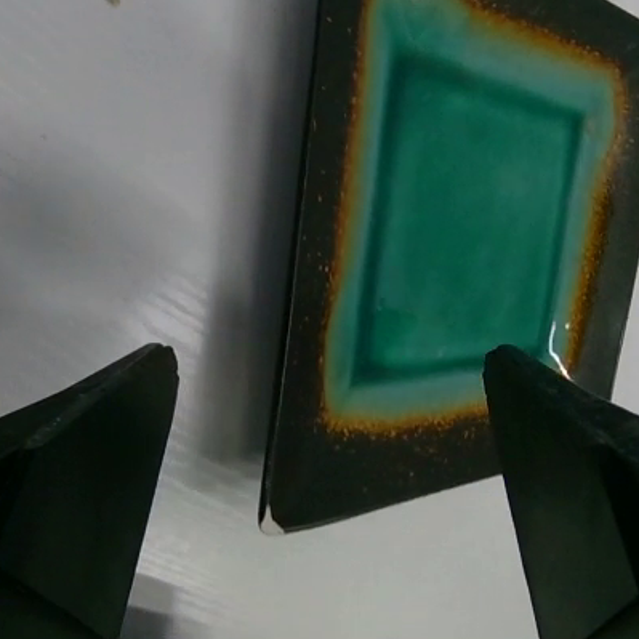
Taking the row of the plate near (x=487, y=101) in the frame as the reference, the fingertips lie below it.
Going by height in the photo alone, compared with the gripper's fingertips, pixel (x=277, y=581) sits lower.
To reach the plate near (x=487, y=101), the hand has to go right.
